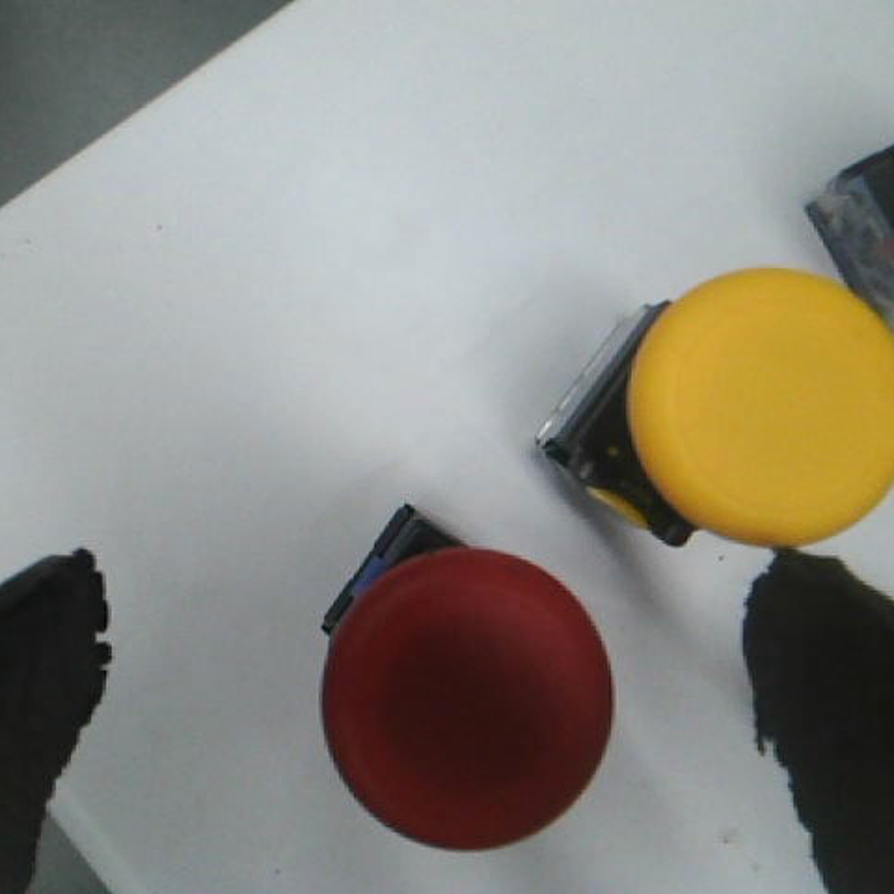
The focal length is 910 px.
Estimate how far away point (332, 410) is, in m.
0.195
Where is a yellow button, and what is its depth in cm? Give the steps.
Pixel: (772, 405)
Opposite edges: (770, 269), (770, 544)
Apparent span = 544 - 269 = 275 px
True span ≈ 3.8 cm
Depth = focal length · true span / apparent span = 910 · 3.8 / 275 = 12.6 cm
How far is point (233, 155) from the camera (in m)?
0.197
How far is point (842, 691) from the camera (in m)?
0.094
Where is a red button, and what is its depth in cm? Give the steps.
Pixel: (470, 678)
Opposite edges: (467, 550), (467, 848)
Apparent span = 848 - 550 = 298 px
True span ≈ 3.7 cm
Depth = focal length · true span / apparent span = 910 · 3.7 / 298 = 11.3 cm
